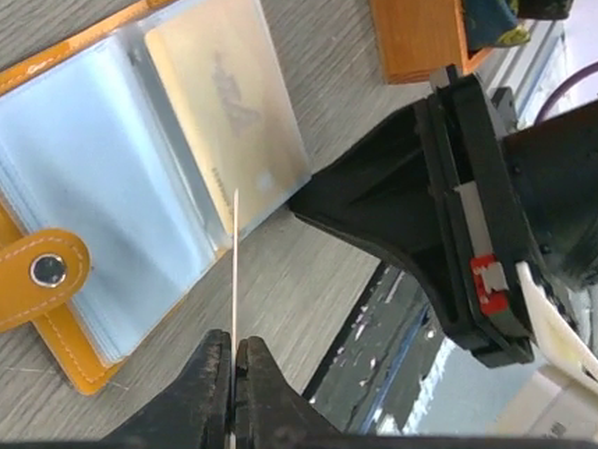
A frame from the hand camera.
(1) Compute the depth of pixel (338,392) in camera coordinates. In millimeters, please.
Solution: 347 mm.
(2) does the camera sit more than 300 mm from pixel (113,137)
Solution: No.
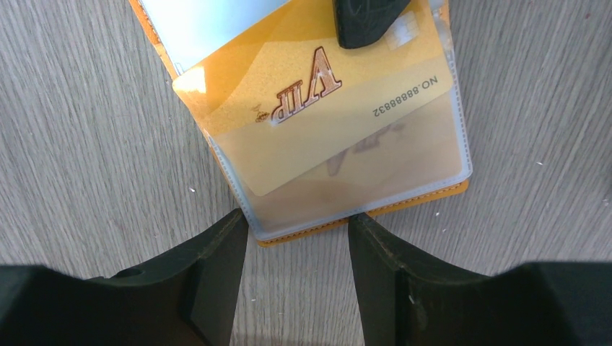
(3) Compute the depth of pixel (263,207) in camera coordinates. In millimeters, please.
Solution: 127 mm.
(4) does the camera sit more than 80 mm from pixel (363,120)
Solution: Yes.
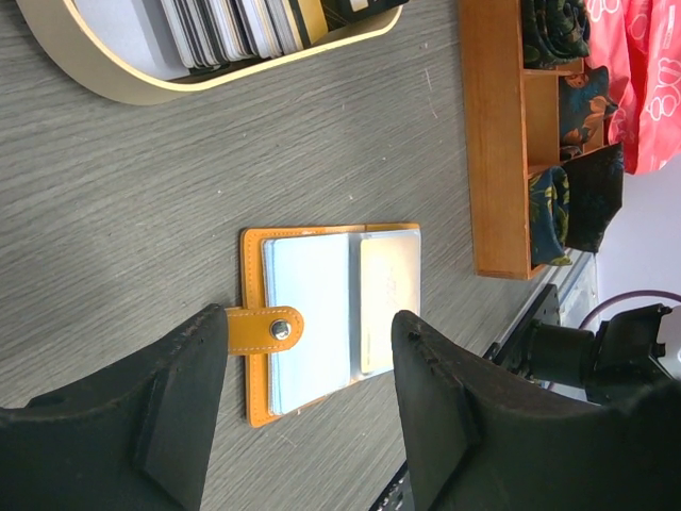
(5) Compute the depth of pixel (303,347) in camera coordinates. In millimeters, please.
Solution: 253 mm.
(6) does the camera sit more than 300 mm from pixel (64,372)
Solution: No.
